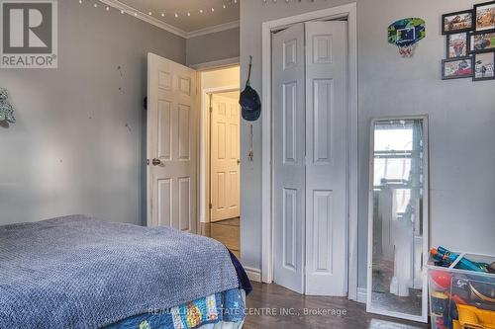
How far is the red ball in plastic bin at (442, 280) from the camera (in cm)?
203.7
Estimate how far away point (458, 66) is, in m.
2.299
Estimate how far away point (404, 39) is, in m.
2.459
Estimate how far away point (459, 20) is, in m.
2.295
